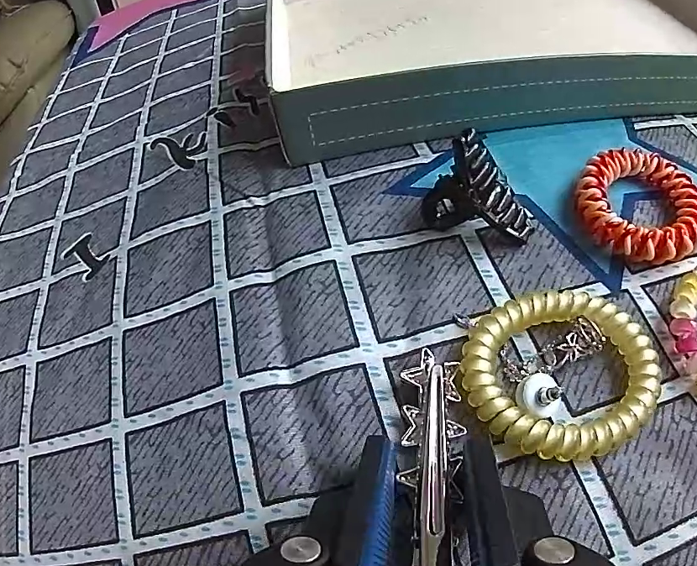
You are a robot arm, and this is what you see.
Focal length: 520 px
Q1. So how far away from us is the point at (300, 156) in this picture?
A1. From the viewpoint of this photo, the point at (300, 156) is 8.0 inches away.

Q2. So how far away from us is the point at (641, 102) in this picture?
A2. From the viewpoint of this photo, the point at (641, 102) is 7.8 inches away.

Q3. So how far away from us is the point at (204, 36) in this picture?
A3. From the viewpoint of this photo, the point at (204, 36) is 12.9 inches away.

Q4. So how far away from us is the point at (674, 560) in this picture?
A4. From the viewpoint of this photo, the point at (674, 560) is 3.8 inches away.

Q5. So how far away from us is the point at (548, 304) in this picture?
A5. From the viewpoint of this photo, the point at (548, 304) is 5.6 inches away.

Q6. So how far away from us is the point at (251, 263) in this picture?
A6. From the viewpoint of this photo, the point at (251, 263) is 7.0 inches away.

